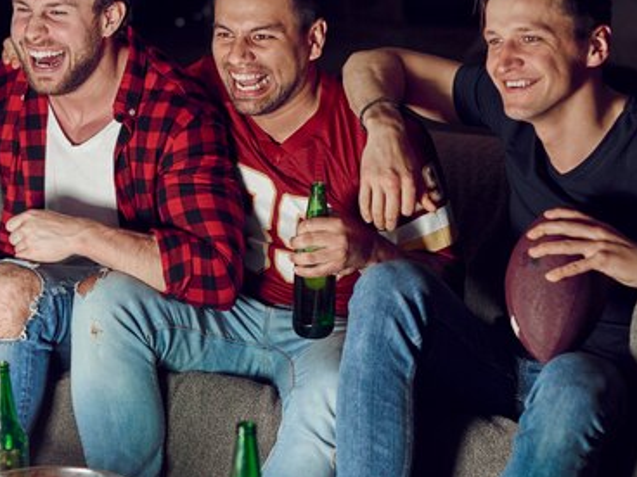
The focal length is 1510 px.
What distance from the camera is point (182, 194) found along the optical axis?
2299 mm

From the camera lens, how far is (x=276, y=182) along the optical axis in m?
2.38

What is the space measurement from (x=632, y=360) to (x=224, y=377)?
1.98ft

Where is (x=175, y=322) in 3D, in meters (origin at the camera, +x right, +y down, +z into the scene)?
(-0.21, 0.13, 2.26)

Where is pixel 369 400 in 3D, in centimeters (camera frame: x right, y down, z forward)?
(7, 22, 204)

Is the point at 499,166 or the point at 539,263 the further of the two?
the point at 499,166

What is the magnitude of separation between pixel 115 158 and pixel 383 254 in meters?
0.49

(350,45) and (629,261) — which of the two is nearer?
(629,261)

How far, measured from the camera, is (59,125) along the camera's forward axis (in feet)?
8.12

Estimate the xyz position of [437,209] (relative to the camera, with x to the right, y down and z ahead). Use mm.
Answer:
(181, -44, 2337)

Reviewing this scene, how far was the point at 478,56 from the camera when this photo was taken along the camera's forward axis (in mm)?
3994

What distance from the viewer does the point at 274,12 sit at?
2372 mm

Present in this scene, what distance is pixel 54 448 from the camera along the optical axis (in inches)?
94.8

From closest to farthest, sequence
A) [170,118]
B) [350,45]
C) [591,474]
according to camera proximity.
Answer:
[591,474] → [170,118] → [350,45]

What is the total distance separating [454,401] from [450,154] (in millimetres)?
572

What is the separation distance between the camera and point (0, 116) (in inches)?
99.2

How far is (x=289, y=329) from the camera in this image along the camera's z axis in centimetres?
233

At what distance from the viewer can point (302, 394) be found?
7.08 feet

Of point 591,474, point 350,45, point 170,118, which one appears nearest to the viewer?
point 591,474

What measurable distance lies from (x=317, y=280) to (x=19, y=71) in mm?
648

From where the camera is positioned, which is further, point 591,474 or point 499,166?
point 499,166

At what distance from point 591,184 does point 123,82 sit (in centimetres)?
76

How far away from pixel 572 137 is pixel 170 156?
612mm
